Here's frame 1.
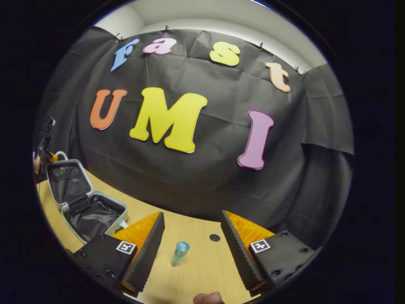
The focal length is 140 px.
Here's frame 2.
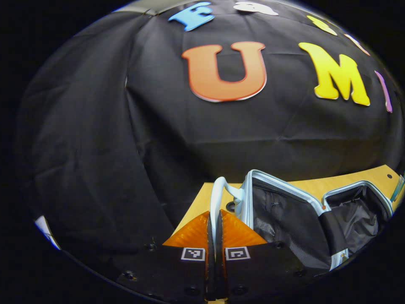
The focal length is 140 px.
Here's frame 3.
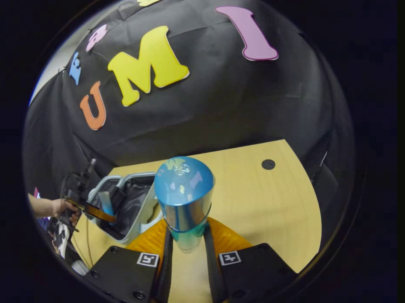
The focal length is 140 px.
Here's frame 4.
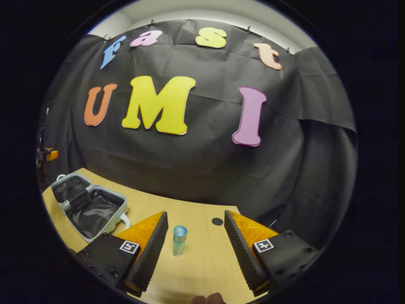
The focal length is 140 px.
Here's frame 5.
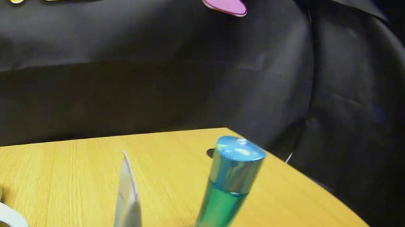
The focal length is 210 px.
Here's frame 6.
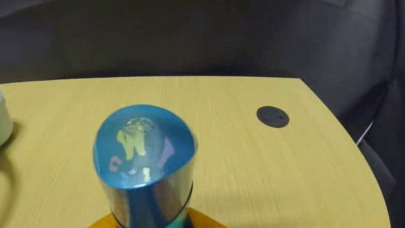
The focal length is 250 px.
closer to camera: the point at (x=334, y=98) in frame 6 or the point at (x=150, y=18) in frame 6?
The point at (x=150, y=18) in frame 6
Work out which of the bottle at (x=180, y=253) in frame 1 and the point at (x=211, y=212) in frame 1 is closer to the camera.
The bottle at (x=180, y=253) in frame 1
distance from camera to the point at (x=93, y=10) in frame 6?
~13.3 in
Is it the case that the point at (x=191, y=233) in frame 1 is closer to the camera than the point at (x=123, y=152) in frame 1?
Yes
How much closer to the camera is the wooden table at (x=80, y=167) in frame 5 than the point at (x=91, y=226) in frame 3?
3.5 in
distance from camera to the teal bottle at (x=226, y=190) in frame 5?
~5.2 in
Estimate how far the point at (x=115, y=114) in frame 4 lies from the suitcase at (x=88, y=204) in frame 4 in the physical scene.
~19.8 in
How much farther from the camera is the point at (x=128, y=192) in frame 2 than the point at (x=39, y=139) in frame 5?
4.8 in
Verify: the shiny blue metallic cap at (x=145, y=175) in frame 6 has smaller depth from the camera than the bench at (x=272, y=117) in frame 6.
Yes
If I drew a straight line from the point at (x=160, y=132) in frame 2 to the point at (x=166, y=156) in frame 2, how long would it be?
~4.3 in
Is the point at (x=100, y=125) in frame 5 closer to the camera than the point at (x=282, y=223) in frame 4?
Yes
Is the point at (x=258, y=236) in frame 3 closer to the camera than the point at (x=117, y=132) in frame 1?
Yes
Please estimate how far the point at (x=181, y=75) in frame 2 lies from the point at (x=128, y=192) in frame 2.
~21.2 in
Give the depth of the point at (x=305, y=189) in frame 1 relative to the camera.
~23.7 in
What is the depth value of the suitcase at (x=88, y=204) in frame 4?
~14.1 in
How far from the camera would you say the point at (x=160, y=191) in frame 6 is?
~2.7 in
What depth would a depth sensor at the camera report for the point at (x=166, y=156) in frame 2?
~20.8 in
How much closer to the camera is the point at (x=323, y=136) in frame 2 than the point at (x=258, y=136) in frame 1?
9.9 in
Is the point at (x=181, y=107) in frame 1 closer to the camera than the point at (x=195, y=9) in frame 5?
No
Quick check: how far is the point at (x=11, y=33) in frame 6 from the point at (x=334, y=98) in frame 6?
~28.4 in
